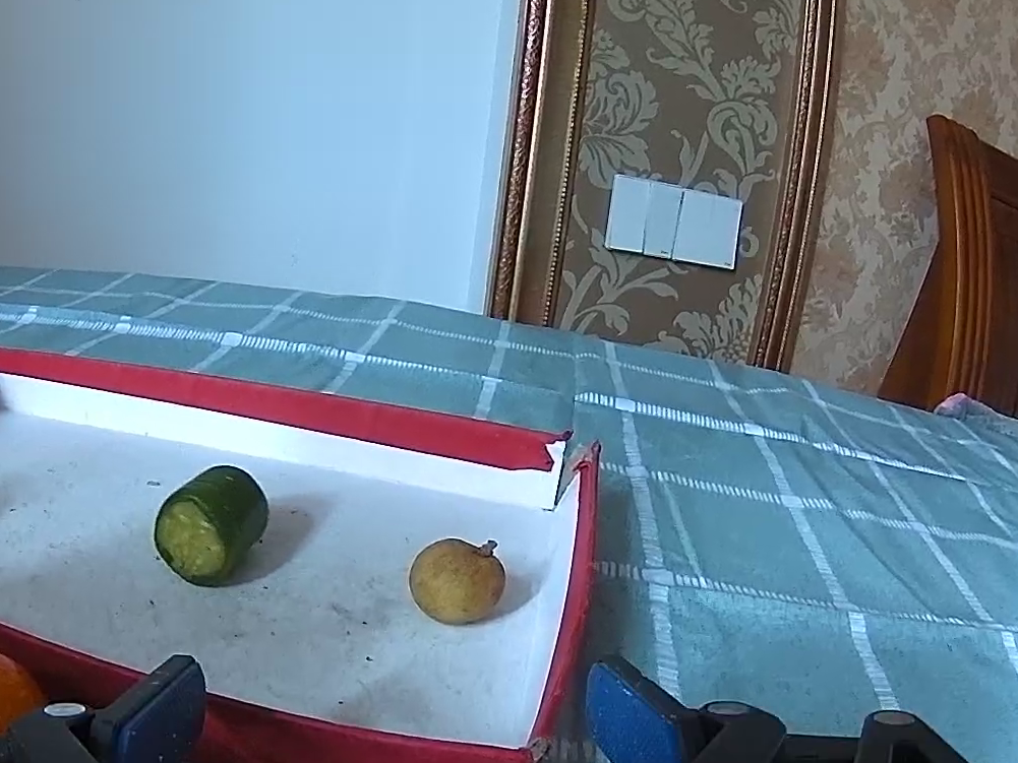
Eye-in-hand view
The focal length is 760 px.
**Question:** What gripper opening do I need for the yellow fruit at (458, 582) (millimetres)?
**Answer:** ~31 millimetres

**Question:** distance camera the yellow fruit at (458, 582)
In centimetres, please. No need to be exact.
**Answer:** ~24 centimetres

